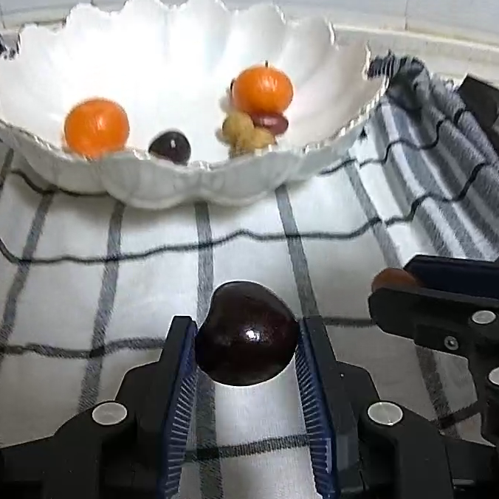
Question: How far apart, point to point, are the white scalloped bowl at (159, 59) and the dark plum at (249, 336), in cm? Roughly is fine.
Answer: 35

Question: Could a parallel gripper set to 4cm close around the dark plum at (249, 336)?
Answer: Yes.

Question: I'd like the distance from the camera to the white scalloped bowl at (159, 59). Report lengths in cm. Roughly is fine.
Answer: 40

